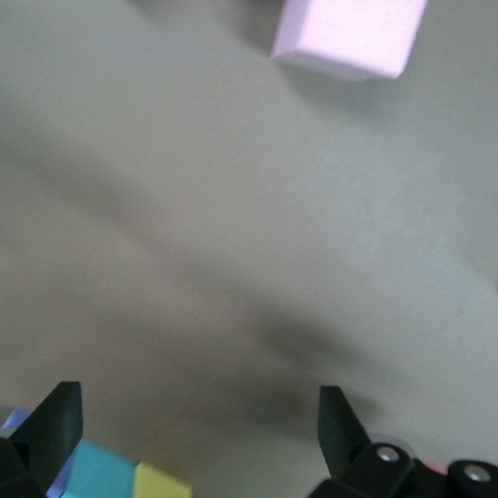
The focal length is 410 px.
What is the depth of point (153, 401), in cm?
34.7
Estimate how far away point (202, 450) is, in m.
0.372
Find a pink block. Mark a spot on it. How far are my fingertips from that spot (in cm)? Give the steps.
Where the fingertips would meet: at (200, 406), depth ≈ 16.4 cm
Pink block: at (355, 40), depth ≈ 20.7 cm
Ahead = object depth − fingertip depth = 20.7 − 16.4 = 4.3 cm
Right of the fingertips ≈ 7.7 cm
Down from the fingertips ≈ -17.2 cm
Straight-line distance = √(ahead² + right² + down²) = √(4.3² + 7.7² + (-17.2)²) = 19.3 cm
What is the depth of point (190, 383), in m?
0.345
